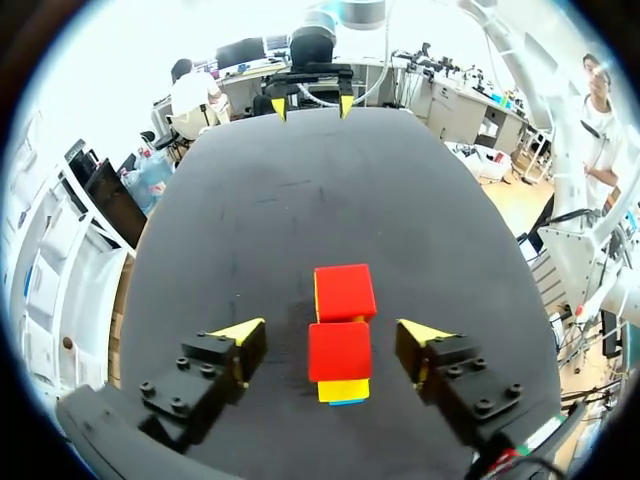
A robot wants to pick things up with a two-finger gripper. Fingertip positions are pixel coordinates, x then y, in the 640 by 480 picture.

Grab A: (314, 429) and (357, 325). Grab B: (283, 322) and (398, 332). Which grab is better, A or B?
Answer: B

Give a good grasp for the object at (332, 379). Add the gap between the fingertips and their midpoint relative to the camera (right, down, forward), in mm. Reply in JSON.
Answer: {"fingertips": [[296, 329], [384, 328]], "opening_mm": 58, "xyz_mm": [7, 56, 128]}

